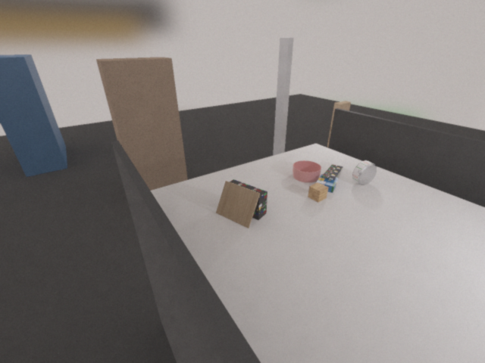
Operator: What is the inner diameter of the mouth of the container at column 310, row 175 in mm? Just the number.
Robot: 102
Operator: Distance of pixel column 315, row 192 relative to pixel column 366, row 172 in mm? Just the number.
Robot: 218
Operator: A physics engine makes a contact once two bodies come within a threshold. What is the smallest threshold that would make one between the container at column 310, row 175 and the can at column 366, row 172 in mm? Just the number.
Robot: 108
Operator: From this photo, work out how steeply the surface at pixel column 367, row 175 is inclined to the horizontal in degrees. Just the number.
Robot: 90
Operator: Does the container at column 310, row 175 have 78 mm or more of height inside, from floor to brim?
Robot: no
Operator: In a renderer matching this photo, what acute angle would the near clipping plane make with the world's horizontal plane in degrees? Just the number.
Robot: 61
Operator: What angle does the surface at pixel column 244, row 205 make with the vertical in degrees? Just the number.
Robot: 30
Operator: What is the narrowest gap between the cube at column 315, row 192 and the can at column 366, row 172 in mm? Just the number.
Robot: 144
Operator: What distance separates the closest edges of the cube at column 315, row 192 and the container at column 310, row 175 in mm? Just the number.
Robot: 67
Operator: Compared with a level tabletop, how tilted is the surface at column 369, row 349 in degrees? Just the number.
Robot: 0
